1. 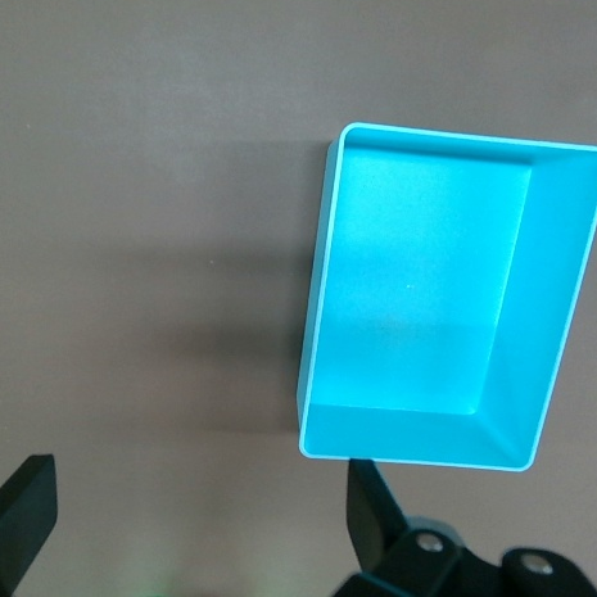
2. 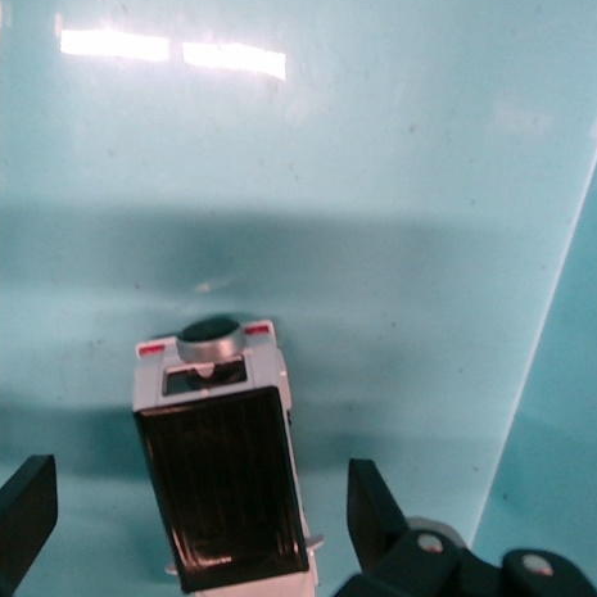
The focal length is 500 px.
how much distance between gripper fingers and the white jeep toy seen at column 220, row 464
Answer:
Something like 1.7 cm.
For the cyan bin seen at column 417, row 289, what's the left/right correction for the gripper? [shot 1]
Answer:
For the cyan bin seen at column 417, row 289: 21.4 cm right.
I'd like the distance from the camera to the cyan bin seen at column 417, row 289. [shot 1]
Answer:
Roughly 55.5 cm.
